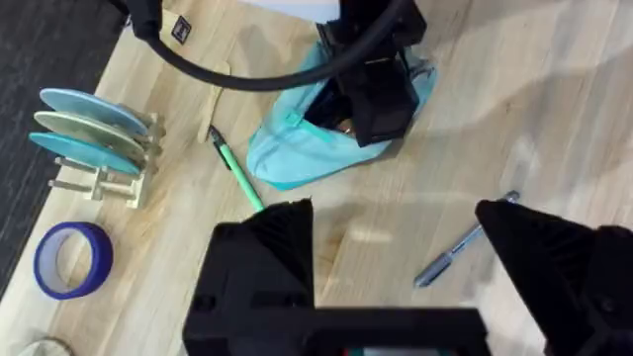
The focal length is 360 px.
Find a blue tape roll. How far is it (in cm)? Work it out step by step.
Pixel: (51, 283)
Edge pixels: (34, 261), (112, 261)
Size in the image = 112 - 34 = 78 px
Real size ~ 10.2 cm
Depth = focal length * real size / size in the image = 360 * 10.2 / 78 = 47.1 cm
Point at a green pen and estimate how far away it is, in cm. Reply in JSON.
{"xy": [221, 144], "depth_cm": 45.3}
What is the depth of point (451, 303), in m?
0.380
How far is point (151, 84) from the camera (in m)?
0.498
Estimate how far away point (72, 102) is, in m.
0.378
